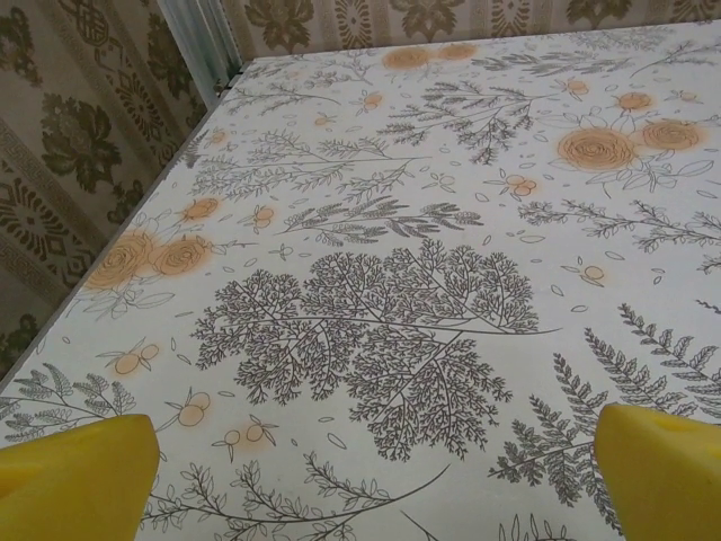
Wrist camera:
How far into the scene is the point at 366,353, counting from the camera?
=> about 18.5 cm
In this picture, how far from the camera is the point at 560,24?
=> about 37.6 cm
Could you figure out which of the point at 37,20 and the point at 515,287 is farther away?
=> the point at 37,20
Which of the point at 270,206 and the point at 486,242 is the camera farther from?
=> the point at 270,206
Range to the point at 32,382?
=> about 20.4 cm
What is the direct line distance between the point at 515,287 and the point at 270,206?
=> about 14.7 cm
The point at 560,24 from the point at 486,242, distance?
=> about 28.0 cm
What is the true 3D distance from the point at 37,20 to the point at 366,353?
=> about 31.1 cm
